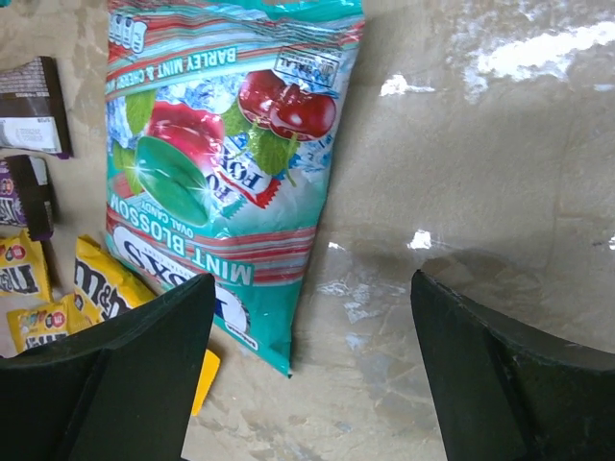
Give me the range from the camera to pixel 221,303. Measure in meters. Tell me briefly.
The photo places pixel 221,303 at a depth of 0.177 m.
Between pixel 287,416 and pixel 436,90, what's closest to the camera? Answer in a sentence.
Comparing how far pixel 287,416 and pixel 436,90 are from the camera, the nearer is pixel 436,90.
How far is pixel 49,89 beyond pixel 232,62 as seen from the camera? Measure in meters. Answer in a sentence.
Along the viewing axis, pixel 49,89 lies beyond pixel 232,62 by 0.101 m.
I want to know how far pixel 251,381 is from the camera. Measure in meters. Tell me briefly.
Pixel 251,381 appears at a camera distance of 0.224 m.
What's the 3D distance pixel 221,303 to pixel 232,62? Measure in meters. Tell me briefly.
The distance from pixel 221,303 to pixel 232,62 is 0.104 m.
